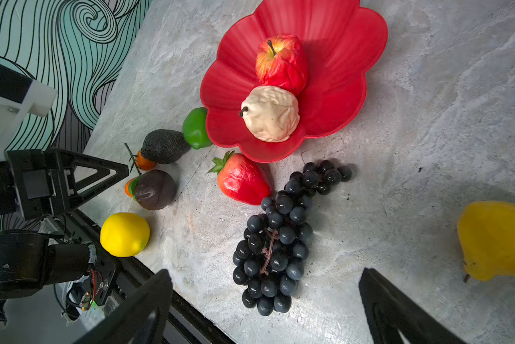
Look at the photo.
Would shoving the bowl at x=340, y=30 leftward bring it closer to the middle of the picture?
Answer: Yes.
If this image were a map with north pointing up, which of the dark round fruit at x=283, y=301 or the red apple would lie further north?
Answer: The red apple.
